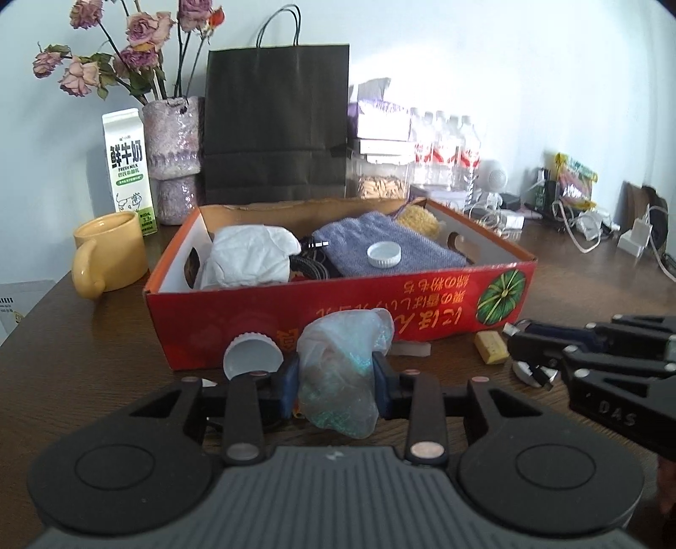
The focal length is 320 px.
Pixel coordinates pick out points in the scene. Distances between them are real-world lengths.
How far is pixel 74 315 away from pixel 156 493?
0.353m

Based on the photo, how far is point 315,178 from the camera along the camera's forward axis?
21.30 inches

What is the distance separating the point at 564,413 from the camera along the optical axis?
18.1 cm

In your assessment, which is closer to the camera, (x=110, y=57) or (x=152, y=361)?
(x=152, y=361)

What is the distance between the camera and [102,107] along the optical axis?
0.483 metres

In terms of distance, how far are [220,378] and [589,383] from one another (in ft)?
0.755

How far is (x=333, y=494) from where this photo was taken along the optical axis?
47 mm

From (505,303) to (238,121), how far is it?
0.492 m

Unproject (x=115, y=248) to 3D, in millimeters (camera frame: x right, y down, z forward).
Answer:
(-259, -40, 305)

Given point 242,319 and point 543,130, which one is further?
point 543,130

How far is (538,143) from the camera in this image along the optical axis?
0.669m

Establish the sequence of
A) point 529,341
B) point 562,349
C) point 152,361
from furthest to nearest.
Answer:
point 152,361 > point 529,341 > point 562,349

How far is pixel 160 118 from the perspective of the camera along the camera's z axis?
1.415 feet

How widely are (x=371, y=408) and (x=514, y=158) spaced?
80.5cm

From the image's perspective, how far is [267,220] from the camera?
40.4cm

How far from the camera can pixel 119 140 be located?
394 mm

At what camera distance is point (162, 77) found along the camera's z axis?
0.384 m

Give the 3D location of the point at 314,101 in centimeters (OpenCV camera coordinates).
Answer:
(-3.8, -31.0, 48.0)

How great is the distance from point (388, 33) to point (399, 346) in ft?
2.106

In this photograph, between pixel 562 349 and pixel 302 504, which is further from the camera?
pixel 562 349

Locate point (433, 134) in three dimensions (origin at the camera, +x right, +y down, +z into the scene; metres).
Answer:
(0.212, -0.322, 0.611)

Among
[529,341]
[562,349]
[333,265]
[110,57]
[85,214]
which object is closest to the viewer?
[562,349]

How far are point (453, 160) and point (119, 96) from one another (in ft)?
2.501
